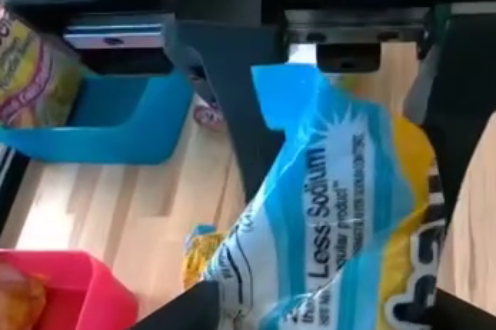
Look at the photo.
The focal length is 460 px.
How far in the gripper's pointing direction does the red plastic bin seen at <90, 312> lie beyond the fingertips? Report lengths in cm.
16.8 cm
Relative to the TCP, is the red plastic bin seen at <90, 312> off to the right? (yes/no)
no
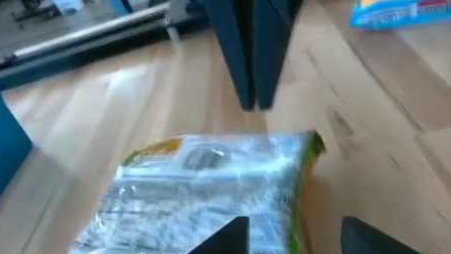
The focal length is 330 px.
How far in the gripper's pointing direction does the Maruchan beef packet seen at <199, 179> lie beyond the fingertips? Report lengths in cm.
6.7 cm
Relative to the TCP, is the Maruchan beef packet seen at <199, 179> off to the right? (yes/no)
no
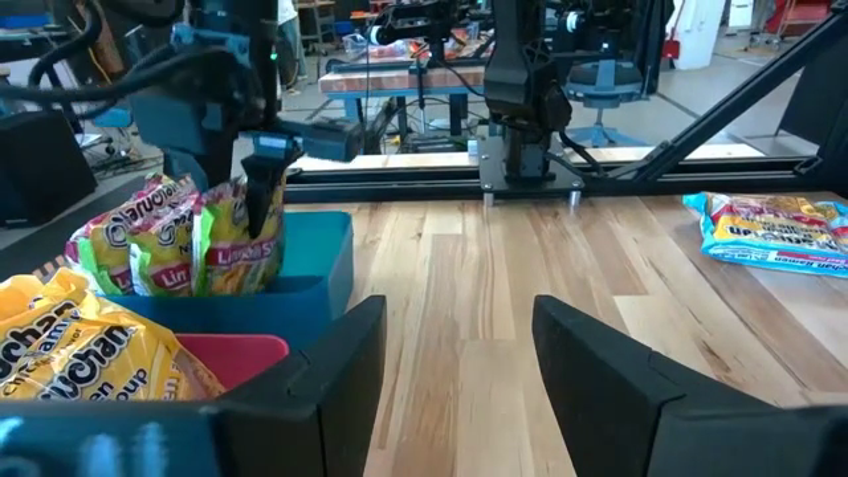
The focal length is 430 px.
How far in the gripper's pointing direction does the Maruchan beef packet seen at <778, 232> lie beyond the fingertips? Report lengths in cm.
27.5 cm
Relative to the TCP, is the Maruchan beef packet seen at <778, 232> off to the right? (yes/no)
yes
